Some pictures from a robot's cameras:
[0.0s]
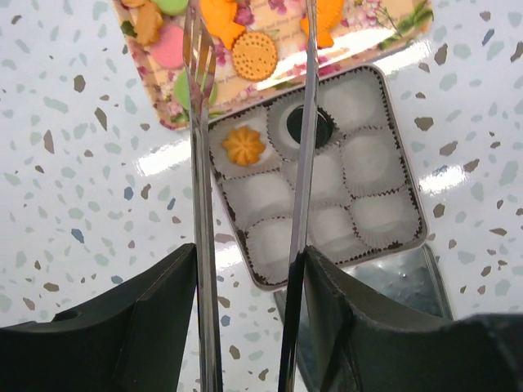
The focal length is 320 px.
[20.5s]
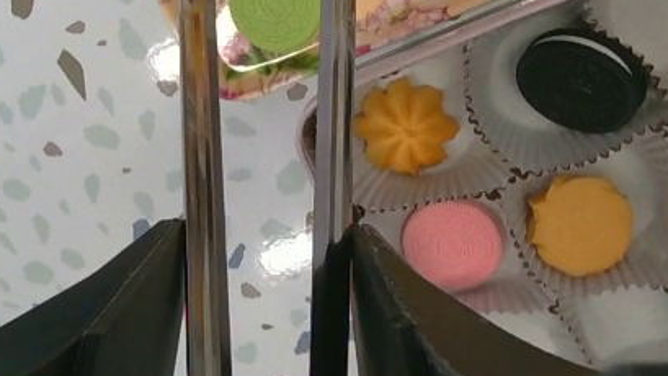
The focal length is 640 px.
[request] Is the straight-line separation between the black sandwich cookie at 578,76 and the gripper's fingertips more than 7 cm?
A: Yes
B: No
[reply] A
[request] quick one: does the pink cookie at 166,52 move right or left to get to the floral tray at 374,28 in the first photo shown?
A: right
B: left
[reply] A
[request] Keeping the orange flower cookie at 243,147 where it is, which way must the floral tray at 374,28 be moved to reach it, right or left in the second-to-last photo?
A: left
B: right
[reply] A
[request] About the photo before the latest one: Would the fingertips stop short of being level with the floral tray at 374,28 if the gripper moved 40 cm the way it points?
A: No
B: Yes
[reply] A
